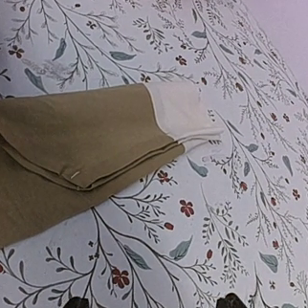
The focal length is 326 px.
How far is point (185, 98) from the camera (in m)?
0.356
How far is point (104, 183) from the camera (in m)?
0.249
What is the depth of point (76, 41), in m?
0.318
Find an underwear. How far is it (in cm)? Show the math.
Location: (61, 150)
Endpoints: (57, 94), (102, 201)
Size in the image = √((102 − 57)² + (201 − 94)²) = 116 px
Actual size ≈ 9.3 cm
Depth = focal length × actual size / size in the image = 326 × 9.3 / 116 = 26.1 cm
